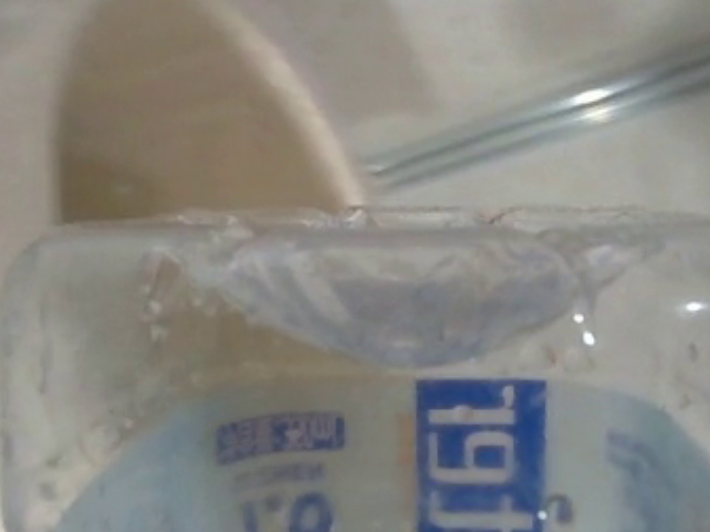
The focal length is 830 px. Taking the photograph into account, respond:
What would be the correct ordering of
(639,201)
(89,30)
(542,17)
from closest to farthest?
(89,30), (542,17), (639,201)

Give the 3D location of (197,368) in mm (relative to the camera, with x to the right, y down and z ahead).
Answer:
(-12, 8, 66)

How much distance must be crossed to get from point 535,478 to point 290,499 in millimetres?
18

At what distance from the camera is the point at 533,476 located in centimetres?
5.9

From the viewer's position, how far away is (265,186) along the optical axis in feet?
1.422

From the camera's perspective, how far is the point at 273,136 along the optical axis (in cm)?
41.4

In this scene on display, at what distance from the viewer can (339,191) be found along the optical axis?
0.430 meters

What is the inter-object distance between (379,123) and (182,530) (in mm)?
772

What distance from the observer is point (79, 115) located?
0.388 m

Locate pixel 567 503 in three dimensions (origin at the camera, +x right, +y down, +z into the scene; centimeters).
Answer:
(1.6, 1.7, 5.9)

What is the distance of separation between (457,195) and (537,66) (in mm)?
161

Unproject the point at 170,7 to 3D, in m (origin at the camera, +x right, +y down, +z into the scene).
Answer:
(-0.068, -0.096, 0.324)

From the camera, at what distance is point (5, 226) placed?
0.205m

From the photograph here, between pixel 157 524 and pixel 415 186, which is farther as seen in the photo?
pixel 415 186

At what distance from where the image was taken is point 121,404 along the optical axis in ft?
0.220

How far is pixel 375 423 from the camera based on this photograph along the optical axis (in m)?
0.061

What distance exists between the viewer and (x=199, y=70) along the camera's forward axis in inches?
14.84

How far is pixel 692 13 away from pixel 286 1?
354mm

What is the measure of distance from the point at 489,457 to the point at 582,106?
0.800 m

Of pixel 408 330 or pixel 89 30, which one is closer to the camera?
pixel 408 330

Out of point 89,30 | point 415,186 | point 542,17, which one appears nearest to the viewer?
point 89,30

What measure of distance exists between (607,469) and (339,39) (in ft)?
2.123

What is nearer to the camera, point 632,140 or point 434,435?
point 434,435
